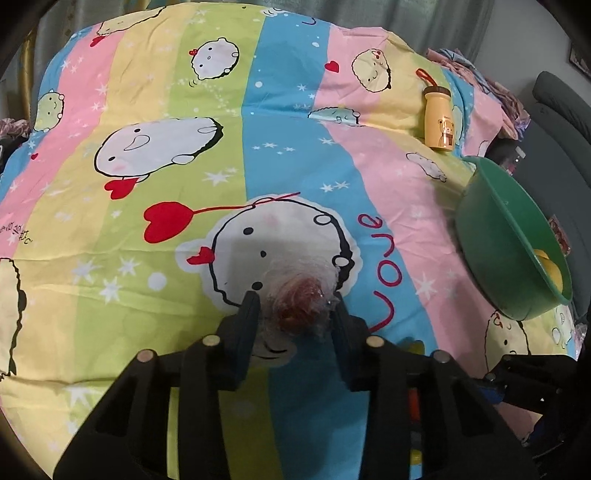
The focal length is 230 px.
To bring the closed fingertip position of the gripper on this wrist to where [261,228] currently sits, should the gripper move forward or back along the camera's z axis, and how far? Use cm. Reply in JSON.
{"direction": "forward", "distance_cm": 3.0}

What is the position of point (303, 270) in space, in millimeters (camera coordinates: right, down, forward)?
(4, 17, 136)

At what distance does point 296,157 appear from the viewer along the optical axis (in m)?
0.231

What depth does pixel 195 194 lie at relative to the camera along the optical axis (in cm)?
17.0

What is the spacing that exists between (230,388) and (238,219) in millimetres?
118

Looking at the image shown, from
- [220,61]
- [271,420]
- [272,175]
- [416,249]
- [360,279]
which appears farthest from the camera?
[220,61]

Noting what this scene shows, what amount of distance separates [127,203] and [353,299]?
0.623 ft

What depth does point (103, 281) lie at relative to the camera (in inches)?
4.15

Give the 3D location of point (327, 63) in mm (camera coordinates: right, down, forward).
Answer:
(52, -300, 294)

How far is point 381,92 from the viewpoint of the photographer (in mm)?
336

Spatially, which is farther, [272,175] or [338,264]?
[272,175]

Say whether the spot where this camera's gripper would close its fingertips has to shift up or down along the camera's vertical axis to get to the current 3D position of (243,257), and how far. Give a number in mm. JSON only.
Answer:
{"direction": "up", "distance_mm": 24}

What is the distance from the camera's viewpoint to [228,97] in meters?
0.297

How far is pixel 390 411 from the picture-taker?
1.77 inches

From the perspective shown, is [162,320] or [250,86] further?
[250,86]

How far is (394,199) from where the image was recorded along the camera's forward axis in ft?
0.720

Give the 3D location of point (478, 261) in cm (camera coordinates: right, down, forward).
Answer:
(17.3, 1.9, 16.3)

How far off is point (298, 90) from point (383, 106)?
0.169 metres

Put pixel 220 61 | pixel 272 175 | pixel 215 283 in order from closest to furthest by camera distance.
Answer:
1. pixel 215 283
2. pixel 272 175
3. pixel 220 61

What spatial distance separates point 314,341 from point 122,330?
112 mm

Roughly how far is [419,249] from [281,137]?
7.93 inches

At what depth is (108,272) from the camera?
11.0 cm

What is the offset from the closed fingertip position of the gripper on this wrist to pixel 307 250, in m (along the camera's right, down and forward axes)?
(0.008, -0.028, 0.026)

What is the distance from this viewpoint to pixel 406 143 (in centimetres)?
34.6

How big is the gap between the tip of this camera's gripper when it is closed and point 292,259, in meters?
0.030

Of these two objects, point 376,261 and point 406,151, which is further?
point 406,151

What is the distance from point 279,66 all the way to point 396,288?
360 millimetres
